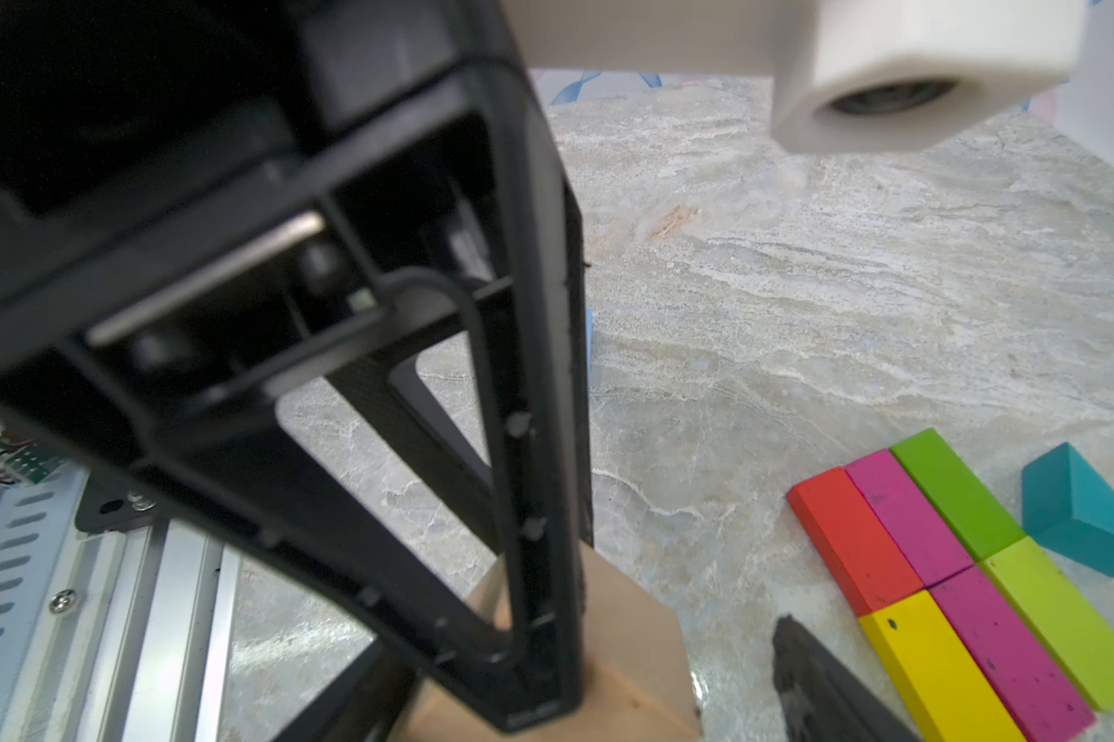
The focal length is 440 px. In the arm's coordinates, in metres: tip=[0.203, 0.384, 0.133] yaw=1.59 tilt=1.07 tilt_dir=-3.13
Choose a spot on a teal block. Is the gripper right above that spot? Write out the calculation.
Teal block: pixel (1076, 517)
Going straight down, the gripper lands at: (604, 642)
Error right in the picture ≈ 0.218 m
Error up in the picture ≈ 0.062 m
Picture right, in the arm's axes = (cos(yaw), sin(yaw)) = (cos(1.59), sin(1.59)) = (-0.019, 1.000)
Picture up, in the arm's axes = (-sin(yaw), cos(yaw)) = (-1.000, -0.019)
Move = error right × picture right + error up × picture up = 0.218 × (-0.019, 1.000) + 0.062 × (-1.000, -0.019) = (-0.066, 0.217) m
New position = tip + move = (0.203, 0.384) + (-0.066, 0.217) = (0.137, 0.601) m
Distance to move = √((-0.066)² + 0.217²) = 0.227 m
Lined up (within 0.02 m)? 0.227 ≥ 0.02, so no
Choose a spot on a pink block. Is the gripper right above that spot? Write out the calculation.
Pink block: pixel (1046, 706)
Going straight down, the gripper lands at: (604, 642)
Error right in the picture ≈ 0.180 m
Error up in the picture ≈ -0.005 m
Picture right, in the arm's axes = (cos(yaw), sin(yaw)) = (cos(1.59), sin(1.59)) = (-0.019, 1.000)
Picture up, in the arm's axes = (-sin(yaw), cos(yaw)) = (-1.000, -0.019)
Move = error right × picture right + error up × picture up = 0.180 × (-0.019, 1.000) + (-0.005) × (-1.000, -0.019) = (0.002, 0.180) m
New position = tip + move = (0.203, 0.384) + (0.002, 0.180) = (0.205, 0.564) m
Distance to move = √(0.002² + 0.180²) = 0.180 m
Lined up (within 0.02 m)? 0.180 ≥ 0.02, so no
